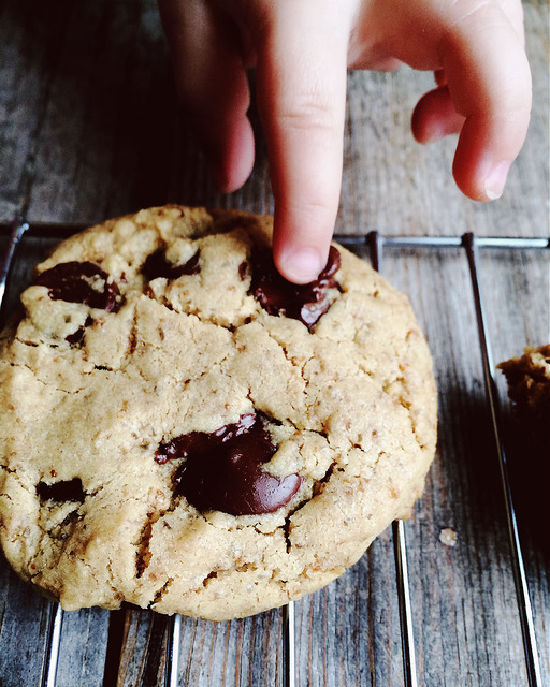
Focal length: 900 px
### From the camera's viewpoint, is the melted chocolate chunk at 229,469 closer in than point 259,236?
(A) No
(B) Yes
B

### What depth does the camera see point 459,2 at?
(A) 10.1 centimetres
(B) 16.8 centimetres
B

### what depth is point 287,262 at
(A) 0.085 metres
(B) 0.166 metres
B

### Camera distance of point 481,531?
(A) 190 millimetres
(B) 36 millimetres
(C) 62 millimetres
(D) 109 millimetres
A

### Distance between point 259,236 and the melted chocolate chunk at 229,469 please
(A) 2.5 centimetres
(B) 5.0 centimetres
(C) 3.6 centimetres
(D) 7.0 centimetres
B

